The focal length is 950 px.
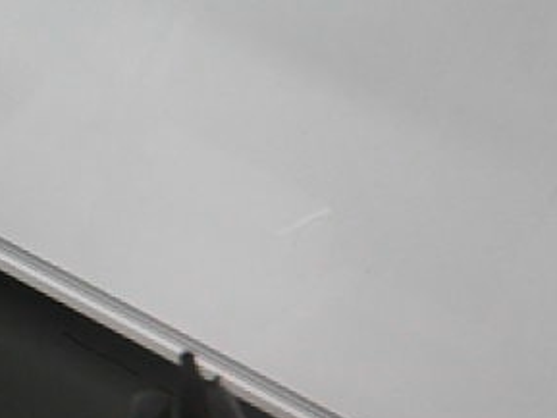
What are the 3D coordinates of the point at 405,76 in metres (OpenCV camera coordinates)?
(0.048, -0.051, 0.373)

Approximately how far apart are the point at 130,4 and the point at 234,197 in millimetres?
94

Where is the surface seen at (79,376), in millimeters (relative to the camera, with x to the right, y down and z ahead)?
(-241, 205, 1140)

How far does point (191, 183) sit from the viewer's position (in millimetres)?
419

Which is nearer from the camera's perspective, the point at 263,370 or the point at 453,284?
the point at 453,284

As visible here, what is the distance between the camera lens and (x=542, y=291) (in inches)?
15.52

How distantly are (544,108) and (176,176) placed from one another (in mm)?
154

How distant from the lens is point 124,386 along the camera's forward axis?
1.142 meters

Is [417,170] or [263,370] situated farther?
[263,370]

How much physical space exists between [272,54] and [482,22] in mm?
81

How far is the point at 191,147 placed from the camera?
0.411m

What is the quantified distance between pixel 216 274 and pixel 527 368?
137 millimetres

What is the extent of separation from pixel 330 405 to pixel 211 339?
63 millimetres

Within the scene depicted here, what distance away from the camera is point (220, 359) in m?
0.452

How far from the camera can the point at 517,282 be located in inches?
15.56

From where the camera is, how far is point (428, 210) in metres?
0.393

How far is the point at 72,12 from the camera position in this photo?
40.1 cm

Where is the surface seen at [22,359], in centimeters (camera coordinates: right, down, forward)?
(-31.4, 18.5, 113.9)

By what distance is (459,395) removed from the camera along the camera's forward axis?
0.424 m

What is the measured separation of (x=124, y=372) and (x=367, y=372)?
0.762 metres
